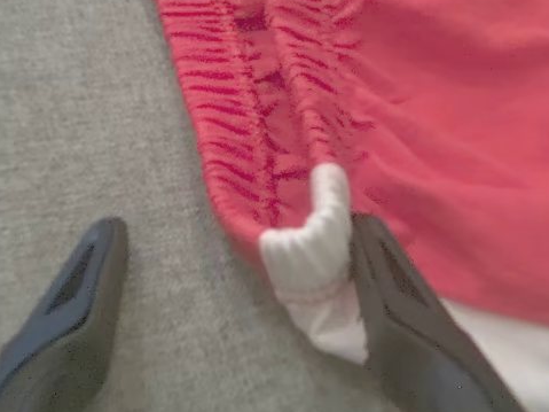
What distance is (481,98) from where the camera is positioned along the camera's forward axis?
0.436 ft

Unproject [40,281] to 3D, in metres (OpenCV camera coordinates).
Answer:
(-0.043, 0.014, 0.102)

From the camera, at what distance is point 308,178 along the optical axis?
0.113 meters

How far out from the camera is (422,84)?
131mm

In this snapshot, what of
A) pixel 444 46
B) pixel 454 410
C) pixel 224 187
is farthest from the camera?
pixel 444 46

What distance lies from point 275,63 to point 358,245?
0.151 ft

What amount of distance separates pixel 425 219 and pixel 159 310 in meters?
0.056

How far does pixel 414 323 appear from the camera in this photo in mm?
83

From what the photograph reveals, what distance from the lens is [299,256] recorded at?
9.8 centimetres

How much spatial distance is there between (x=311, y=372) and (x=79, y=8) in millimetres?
101

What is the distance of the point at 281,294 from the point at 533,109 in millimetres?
77

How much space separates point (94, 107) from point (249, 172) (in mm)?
41

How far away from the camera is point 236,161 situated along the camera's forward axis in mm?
110

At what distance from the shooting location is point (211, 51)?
0.390 feet

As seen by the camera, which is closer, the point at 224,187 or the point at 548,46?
the point at 224,187

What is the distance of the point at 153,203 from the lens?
116mm

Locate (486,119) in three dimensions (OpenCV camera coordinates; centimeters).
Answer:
(4.8, -2.0, 13.1)

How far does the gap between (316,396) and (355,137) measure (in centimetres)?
5.2

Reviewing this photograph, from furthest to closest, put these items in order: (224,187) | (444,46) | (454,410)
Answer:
(444,46) > (224,187) > (454,410)

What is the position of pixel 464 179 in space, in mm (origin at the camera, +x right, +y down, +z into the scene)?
(40, -6, 123)

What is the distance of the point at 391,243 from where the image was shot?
0.316ft

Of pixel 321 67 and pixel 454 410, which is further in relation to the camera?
pixel 321 67

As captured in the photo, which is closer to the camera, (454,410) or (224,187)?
(454,410)
